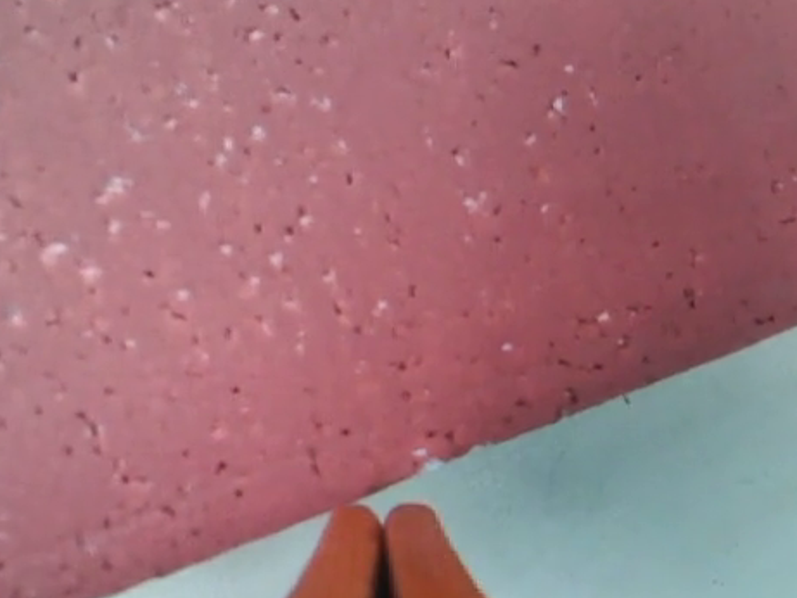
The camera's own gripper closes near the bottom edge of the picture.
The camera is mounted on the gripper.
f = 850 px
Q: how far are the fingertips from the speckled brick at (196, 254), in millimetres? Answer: 51 millimetres.
